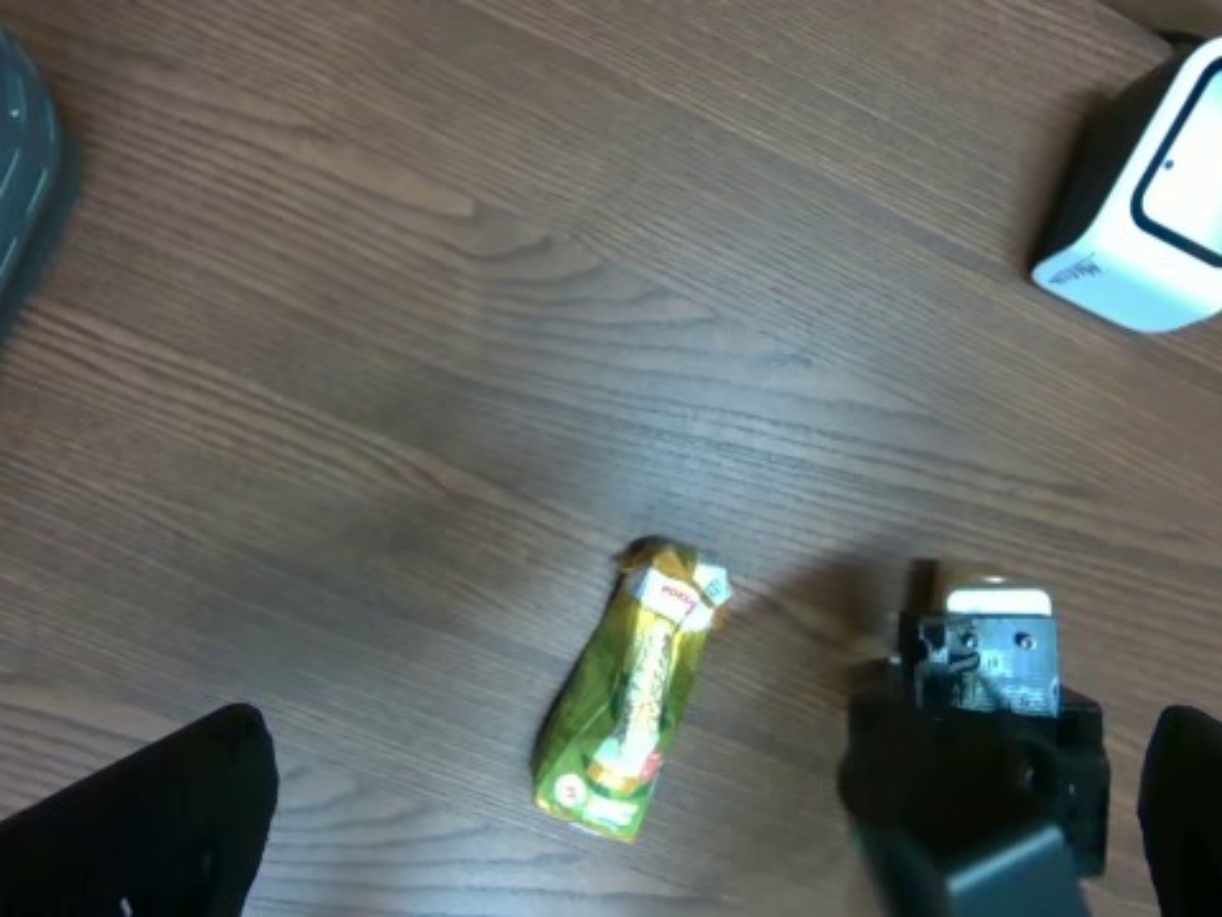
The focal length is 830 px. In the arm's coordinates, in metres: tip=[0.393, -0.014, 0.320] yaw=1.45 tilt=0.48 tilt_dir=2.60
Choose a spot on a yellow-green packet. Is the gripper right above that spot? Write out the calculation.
Yellow-green packet: pixel (619, 711)
Going straight down, the gripper lands at: (555, 516)
Offset right in the picture ≈ 0.028 m
Offset up in the picture ≈ -0.085 m
Picture right, in the arm's axes = (cos(yaw), sin(yaw)) = (cos(1.45), sin(1.45)) = (0.121, 0.993)
Picture up, in the arm's axes = (-sin(yaw), cos(yaw)) = (-0.993, 0.121)
Move = offset right × picture right + offset up × picture up = 0.028 × (0.121, 0.993) + (-0.085) × (-0.993, 0.121) = (0.088, 0.018) m
New position = tip + move = (0.393, -0.014) + (0.088, 0.018) = (0.481, 0.004) m
Distance to move = √(0.088² + 0.018²) = 0.090 m
Lined up (within 0.02 m)? 0.090 ≥ 0.02, so no
